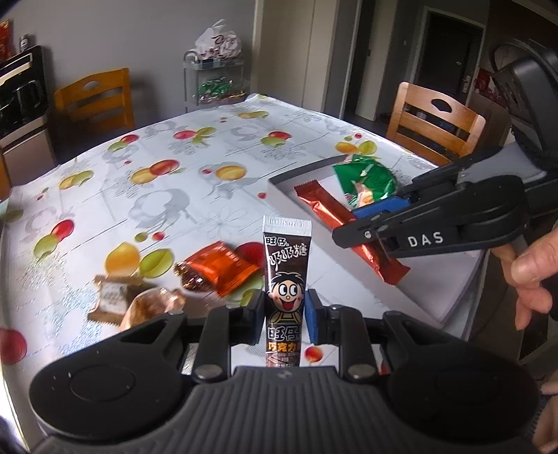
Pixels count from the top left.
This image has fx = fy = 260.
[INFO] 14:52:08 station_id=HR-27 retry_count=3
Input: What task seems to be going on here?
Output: Sorting wrapped snacks into a container
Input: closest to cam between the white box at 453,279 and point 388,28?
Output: white box at 453,279
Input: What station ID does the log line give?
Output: The log line gives the station ID as HR-27.
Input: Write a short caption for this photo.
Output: Grippers handling snack packets at a dining table
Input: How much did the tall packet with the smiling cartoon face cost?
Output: The photo can't show what that packet cost.
